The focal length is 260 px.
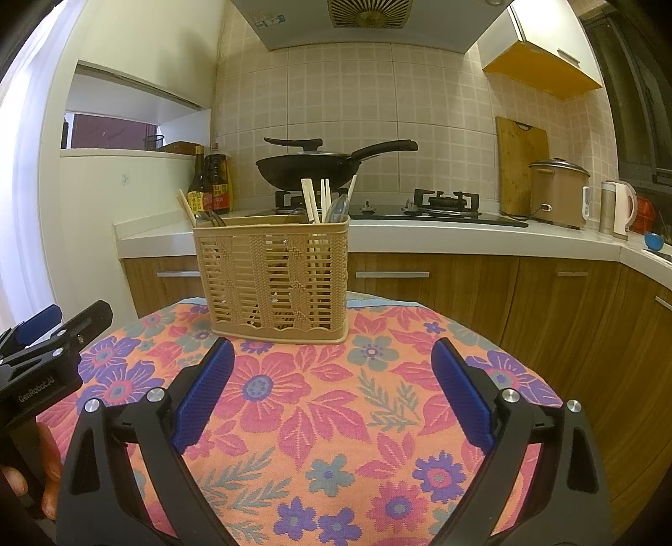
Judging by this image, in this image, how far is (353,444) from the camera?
0.566ft

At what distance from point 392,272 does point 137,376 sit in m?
0.453

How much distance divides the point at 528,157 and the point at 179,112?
1595mm

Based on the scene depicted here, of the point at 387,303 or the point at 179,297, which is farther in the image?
the point at 179,297

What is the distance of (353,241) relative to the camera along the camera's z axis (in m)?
0.467

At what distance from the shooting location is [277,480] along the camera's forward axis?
0.138m

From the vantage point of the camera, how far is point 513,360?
0.242 metres

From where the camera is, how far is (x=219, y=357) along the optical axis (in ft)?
0.319

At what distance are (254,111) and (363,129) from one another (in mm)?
482

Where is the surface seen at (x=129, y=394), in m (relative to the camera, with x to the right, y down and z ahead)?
(-0.224, 0.133, 0.191)

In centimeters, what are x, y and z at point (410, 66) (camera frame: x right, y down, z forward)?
(32.6, -88.8, 80.6)

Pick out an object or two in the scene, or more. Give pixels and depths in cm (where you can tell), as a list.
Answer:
- black wok (311, 166): 62.2 cm
- rice cooker (557, 189)
- kettle (620, 208)
- cutting board (523, 164): 85.3 cm
- kitchen counter (462, 235): 44.7 cm

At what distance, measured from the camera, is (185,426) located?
6.2 centimetres

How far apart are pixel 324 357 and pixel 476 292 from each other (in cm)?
39.2

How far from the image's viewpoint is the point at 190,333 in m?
0.315

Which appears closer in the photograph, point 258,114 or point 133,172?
point 133,172

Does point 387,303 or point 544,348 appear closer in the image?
point 387,303

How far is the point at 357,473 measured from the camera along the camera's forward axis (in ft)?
0.480
